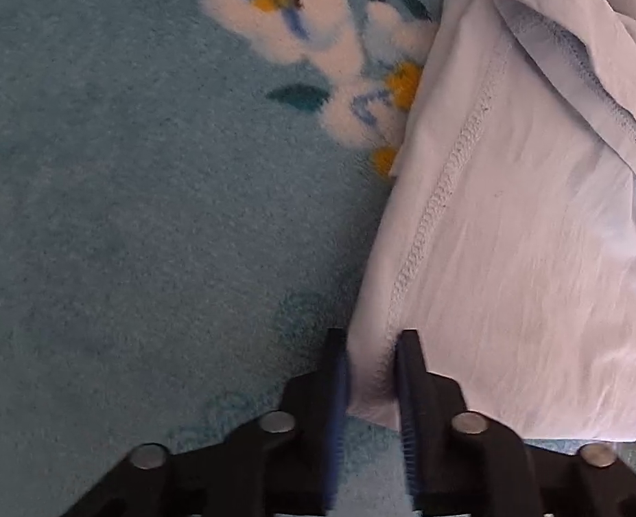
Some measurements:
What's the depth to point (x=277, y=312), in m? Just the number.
0.129

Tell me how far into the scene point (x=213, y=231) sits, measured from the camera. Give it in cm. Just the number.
11.9

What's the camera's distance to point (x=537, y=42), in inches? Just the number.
5.0

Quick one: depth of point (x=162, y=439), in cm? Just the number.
11.7

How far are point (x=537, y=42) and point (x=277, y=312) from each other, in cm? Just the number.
13.4

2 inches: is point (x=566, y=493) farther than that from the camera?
yes

